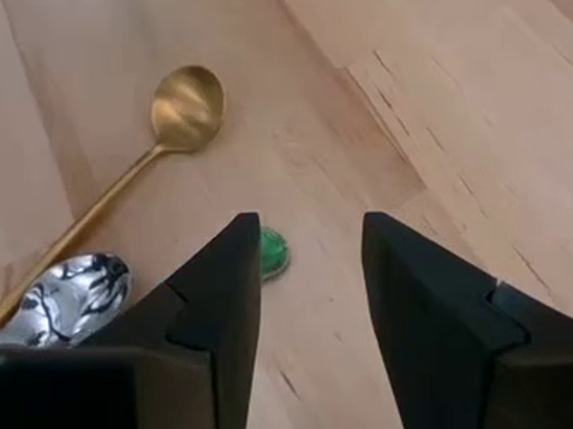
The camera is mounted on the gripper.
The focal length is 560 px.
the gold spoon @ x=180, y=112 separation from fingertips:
15.2 cm
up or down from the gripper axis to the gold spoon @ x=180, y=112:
down
